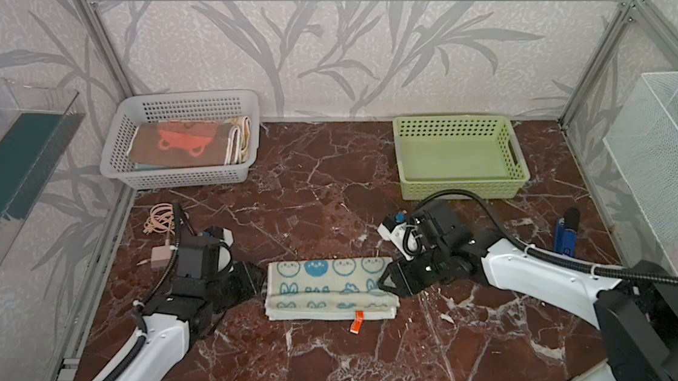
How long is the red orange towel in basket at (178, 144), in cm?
24.6
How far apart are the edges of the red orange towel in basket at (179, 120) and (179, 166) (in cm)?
12.7
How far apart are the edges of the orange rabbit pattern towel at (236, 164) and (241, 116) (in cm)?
12.3
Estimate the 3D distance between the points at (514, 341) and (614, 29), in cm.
74.6
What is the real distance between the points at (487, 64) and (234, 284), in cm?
82.8
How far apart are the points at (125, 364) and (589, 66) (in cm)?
119.0
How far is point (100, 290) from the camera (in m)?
0.950
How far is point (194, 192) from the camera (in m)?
1.093
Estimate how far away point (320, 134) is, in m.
1.233
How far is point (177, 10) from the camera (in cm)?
102.6
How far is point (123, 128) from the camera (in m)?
1.126
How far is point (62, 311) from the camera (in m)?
0.932
